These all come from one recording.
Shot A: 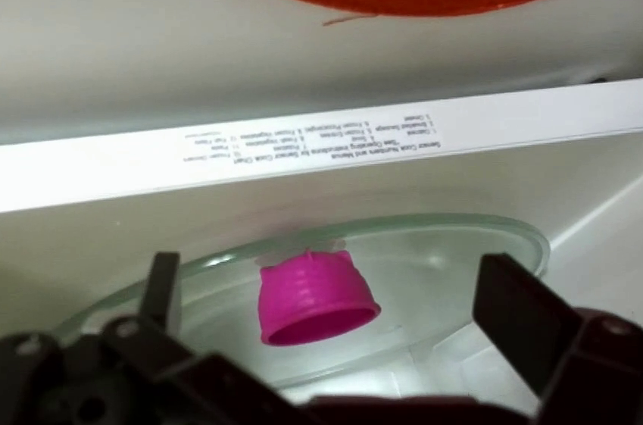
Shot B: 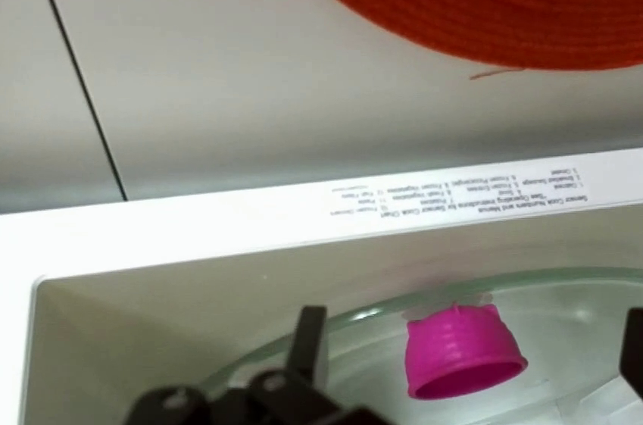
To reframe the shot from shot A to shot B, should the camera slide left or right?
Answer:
left
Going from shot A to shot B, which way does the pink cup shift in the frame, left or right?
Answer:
right
